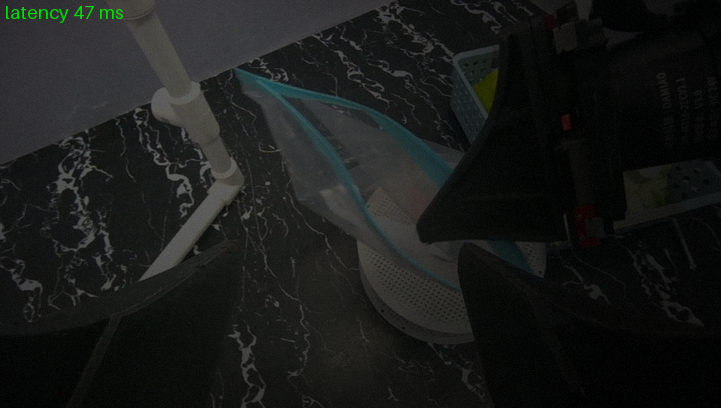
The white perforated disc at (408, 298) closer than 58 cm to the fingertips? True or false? true
